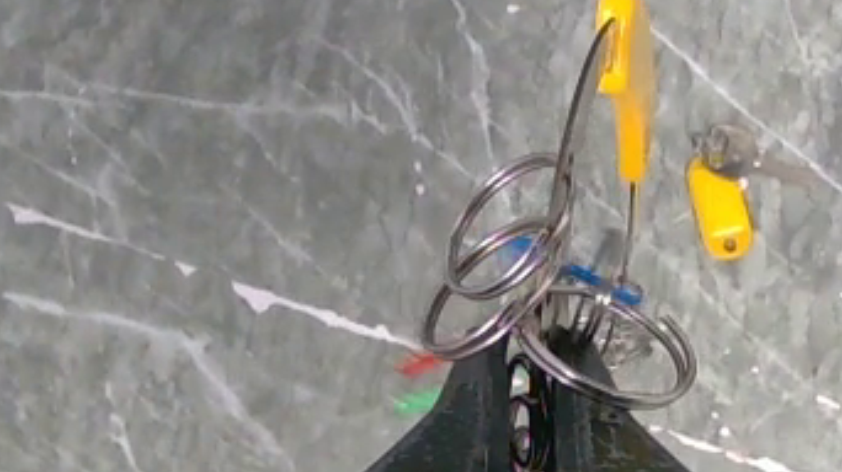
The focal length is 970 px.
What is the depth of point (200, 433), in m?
0.45
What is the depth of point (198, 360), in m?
0.45
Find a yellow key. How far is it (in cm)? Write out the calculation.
Pixel: (725, 220)
Edge pixels: (708, 167), (735, 259)
Apparent span = sqrt((735 - 708)**2 + (259 - 167)**2) = 96 px
Physical span ~ 4.3 cm
Distance = focal length * physical span / apparent span = 970 * 4.3 / 96 = 43.4 cm
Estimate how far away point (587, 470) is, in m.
0.09
